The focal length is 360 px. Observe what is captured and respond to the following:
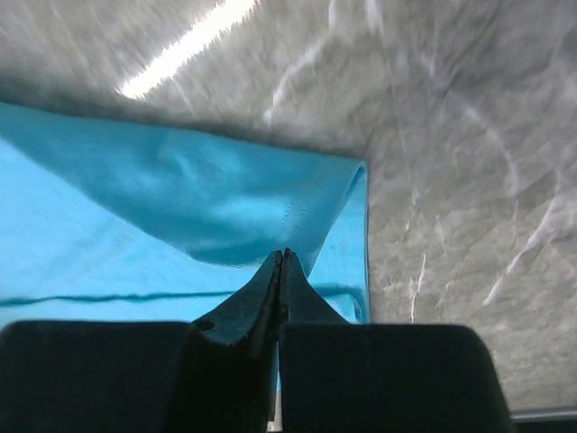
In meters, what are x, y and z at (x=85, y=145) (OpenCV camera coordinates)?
(-0.111, -0.036, 0.186)

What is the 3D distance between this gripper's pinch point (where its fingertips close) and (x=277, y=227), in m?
0.046

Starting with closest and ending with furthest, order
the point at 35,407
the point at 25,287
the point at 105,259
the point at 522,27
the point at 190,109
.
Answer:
1. the point at 35,407
2. the point at 522,27
3. the point at 190,109
4. the point at 105,259
5. the point at 25,287

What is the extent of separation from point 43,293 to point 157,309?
0.096 m

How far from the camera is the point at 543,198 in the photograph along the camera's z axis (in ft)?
0.568

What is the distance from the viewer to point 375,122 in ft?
0.540

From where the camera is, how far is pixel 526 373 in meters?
0.257

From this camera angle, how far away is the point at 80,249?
24.2 cm

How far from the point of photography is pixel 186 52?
0.526 feet

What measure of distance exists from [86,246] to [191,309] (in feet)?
0.282

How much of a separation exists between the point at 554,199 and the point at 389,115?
0.306 ft

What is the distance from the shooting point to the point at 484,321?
0.761 ft

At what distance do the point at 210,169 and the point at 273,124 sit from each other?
41 millimetres

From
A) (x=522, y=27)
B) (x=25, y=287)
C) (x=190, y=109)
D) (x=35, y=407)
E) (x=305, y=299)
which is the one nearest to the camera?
(x=35, y=407)

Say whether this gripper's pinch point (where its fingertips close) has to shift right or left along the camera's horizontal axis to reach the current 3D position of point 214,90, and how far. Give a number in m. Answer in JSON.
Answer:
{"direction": "left", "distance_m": 0.034}

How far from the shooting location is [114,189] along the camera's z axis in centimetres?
20.0

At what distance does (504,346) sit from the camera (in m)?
0.244

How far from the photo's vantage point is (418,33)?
140mm

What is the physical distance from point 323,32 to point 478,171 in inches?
3.83

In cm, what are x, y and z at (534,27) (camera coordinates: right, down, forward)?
(9.0, -7.0, 13.2)

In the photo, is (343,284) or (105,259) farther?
(105,259)

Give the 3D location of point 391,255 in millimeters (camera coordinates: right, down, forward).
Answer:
(57, 24, 212)

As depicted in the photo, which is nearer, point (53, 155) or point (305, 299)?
point (305, 299)

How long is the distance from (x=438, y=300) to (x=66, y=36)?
9.91 inches

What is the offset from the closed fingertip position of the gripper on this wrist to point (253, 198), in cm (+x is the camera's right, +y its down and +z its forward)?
(-1.7, -2.7, 4.0)

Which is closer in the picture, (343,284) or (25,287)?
(343,284)

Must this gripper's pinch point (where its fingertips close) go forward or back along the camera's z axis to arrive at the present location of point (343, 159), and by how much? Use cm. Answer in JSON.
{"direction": "forward", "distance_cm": 2.7}
